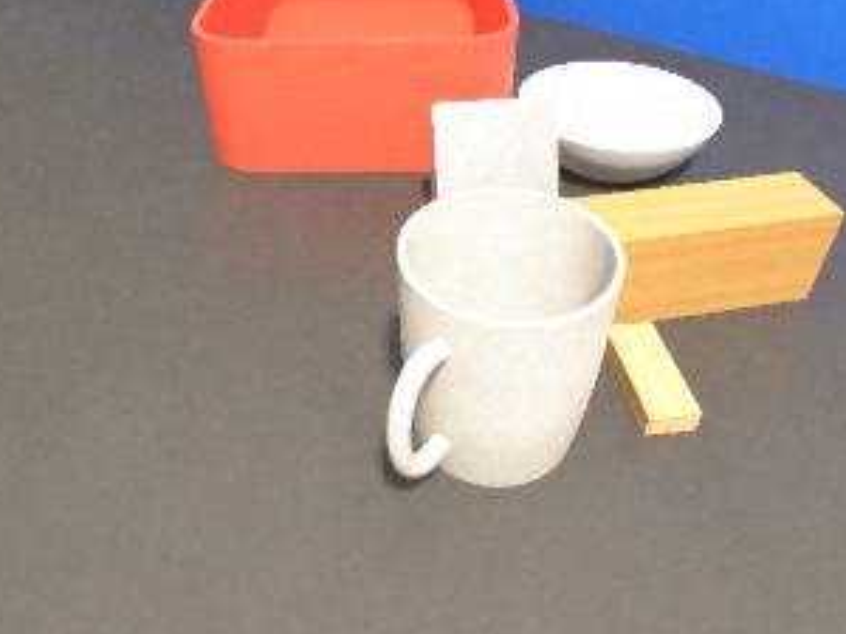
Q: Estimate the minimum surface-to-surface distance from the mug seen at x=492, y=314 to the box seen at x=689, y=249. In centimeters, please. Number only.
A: 2.7
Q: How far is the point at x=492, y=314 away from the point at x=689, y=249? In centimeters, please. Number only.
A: 12.1
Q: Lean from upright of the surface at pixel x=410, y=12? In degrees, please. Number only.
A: 89
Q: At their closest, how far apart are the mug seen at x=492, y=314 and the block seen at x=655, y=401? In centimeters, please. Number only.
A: 3.2
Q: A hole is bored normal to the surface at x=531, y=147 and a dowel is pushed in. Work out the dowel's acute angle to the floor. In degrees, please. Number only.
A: 29
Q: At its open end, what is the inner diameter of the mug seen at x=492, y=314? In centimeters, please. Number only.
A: 9.2
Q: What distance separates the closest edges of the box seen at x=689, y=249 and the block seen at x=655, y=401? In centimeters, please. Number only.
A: 1.2
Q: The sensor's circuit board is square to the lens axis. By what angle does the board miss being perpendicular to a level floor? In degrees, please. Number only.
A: 43
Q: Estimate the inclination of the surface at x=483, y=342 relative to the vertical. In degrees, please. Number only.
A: 0
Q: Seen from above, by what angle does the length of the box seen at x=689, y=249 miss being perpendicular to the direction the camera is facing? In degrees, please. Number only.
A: 12
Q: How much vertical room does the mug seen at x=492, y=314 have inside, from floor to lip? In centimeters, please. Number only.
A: 11.2
